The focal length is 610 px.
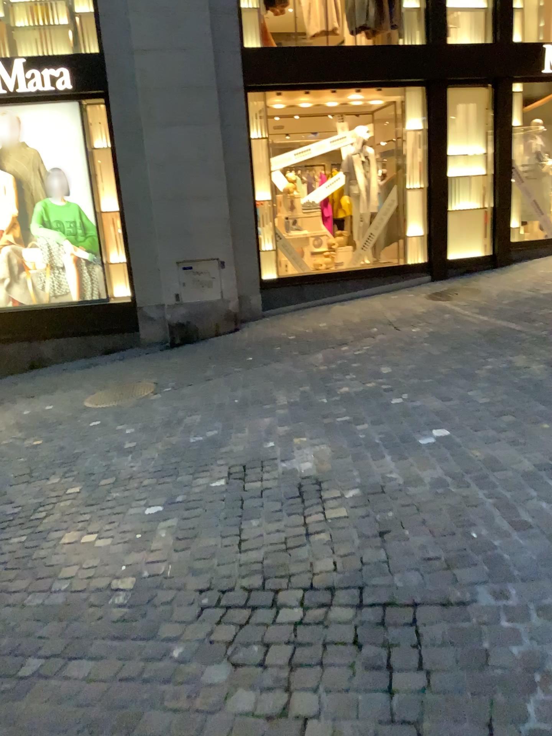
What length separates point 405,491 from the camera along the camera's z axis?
296cm

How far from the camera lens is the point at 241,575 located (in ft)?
8.14

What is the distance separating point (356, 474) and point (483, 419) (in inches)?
37.8

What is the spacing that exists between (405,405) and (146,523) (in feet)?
6.57

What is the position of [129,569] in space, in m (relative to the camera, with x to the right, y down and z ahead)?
(-0.64, 0.92, 2.67)

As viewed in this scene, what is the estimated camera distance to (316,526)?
2.77m

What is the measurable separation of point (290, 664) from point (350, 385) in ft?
10.4

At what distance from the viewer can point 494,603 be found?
2.04m

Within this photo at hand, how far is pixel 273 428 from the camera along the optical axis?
4.25 m

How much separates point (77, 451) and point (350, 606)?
116 inches

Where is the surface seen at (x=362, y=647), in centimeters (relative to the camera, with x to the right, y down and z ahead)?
(28, 91, 194)

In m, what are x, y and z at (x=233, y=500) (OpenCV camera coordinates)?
(-0.22, 0.74, 3.19)

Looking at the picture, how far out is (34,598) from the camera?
8.42ft

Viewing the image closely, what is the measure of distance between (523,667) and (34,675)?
1.56 meters

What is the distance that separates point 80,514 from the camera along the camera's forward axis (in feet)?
11.0

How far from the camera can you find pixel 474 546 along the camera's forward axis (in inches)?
94.2

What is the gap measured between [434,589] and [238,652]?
0.72 metres

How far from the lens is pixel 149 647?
83.2 inches
